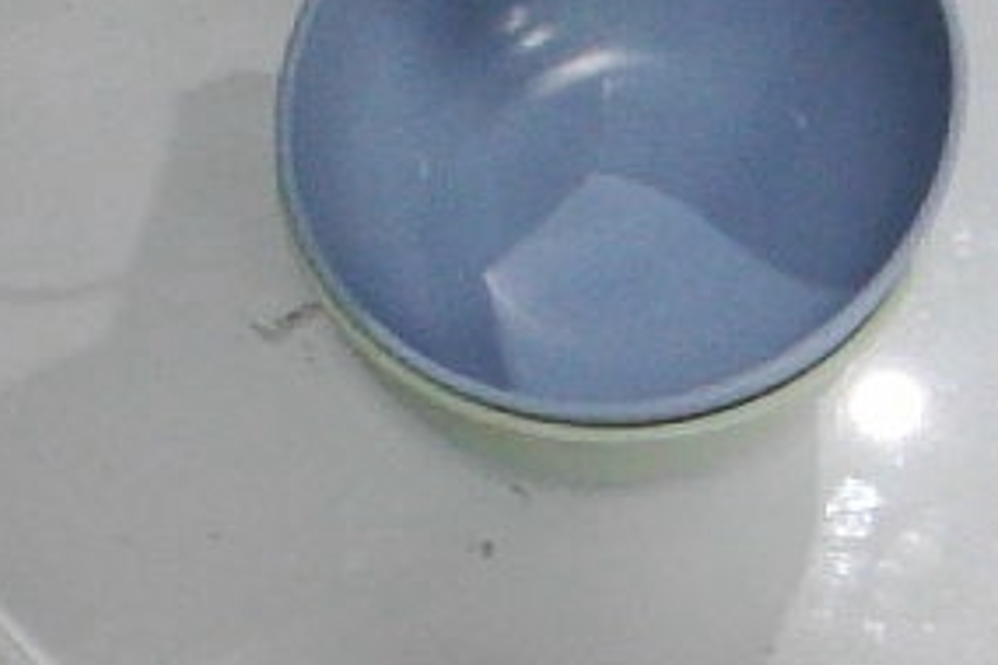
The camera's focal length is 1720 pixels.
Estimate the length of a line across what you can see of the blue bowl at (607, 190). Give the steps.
Real span ≈ 13.5 cm
Opposite edges: (298, 244), (943, 9)
Span in the image = √((943 - 298)² + (244 - 9)²) = 686 px
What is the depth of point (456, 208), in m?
0.393
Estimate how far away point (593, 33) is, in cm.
39.4
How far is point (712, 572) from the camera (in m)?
0.381
